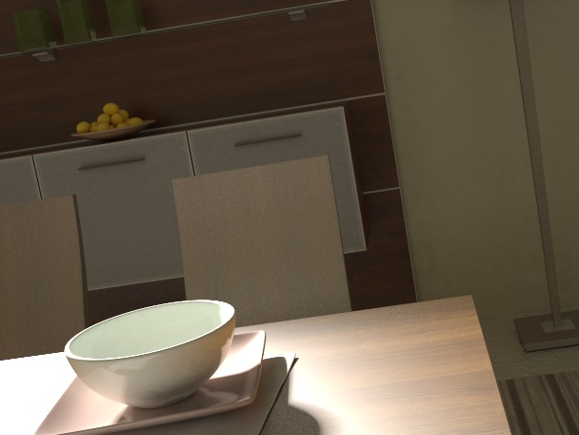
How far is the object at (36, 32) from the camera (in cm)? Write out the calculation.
Edge pixels: (30, 9), (37, 48)
Real size: about 15.8 cm
Size in pixels = sqrt((37 - 30)^2 + (48 - 9)^2) = 40 px
Focal length: about 840 px
Distance from the camera = focal length * real size / size in pixels = 840 * 15.8 / 40 = 331.8 cm
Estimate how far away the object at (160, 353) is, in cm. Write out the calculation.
Edge pixels: (66, 358), (235, 318)
Real size: about 24.2 cm
Size in pixels = sqrt((235 - 66)^2 + (358 - 318)^2) = 174 px
Distance from the camera = focal length * real size / size in pixels = 840 * 24.2 / 174 = 116.8 cm
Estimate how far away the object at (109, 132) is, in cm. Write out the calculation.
Edge pixels: (71, 137), (155, 121)
Real size: about 34.4 cm
Size in pixels = sqrt((155 - 71)^2 + (137 - 121)^2) = 86 px
Distance from the camera = focal length * real size / size in pixels = 840 * 34.4 / 86 = 336.0 cm
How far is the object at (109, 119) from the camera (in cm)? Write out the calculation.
Edge pixels: (76, 131), (142, 119)
Real size: about 27.0 cm
Size in pixels = sqrt((142 - 76)^2 + (131 - 119)^2) = 67 px
Distance from the camera = focal length * real size / size in pixels = 840 * 27.0 / 67 = 338.5 cm
